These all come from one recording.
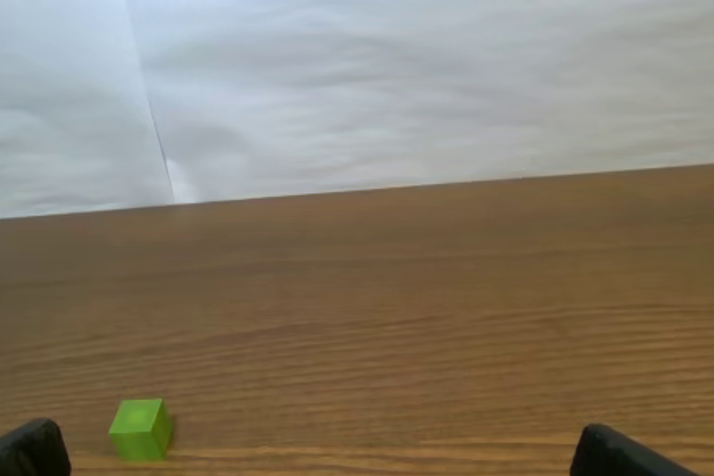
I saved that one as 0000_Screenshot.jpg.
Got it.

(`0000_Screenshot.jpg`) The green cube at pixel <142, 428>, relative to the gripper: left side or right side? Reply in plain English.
Relative to the gripper, the green cube at pixel <142, 428> is on the left.
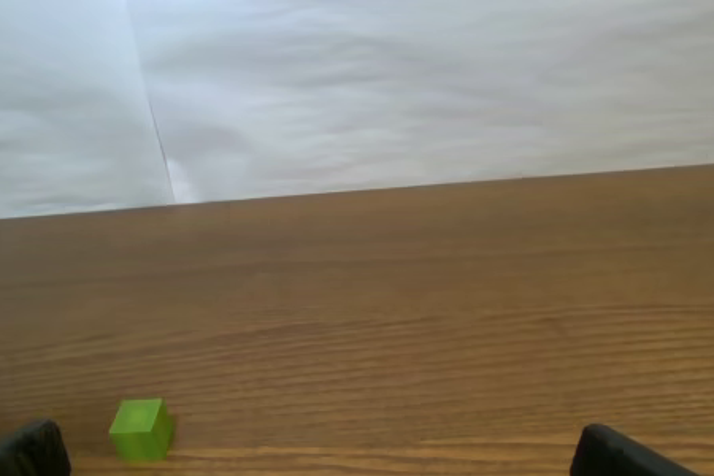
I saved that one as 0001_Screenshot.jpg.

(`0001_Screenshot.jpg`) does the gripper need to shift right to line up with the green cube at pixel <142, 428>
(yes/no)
No.
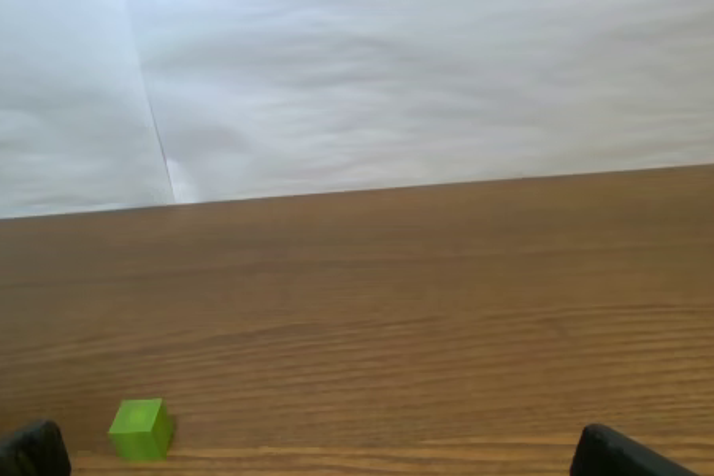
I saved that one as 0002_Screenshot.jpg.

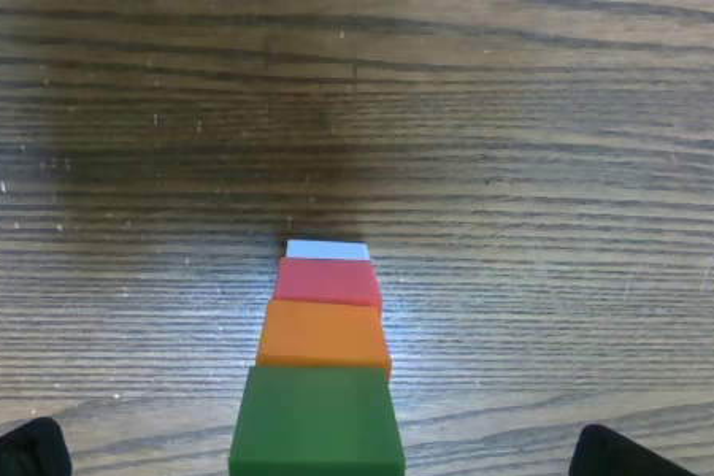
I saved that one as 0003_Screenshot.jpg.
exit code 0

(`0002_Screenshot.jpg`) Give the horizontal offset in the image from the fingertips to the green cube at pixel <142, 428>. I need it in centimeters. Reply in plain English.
I need to move sideways to line up with the green cube at pixel <142, 428>, and the move is 11.4 cm to the left.
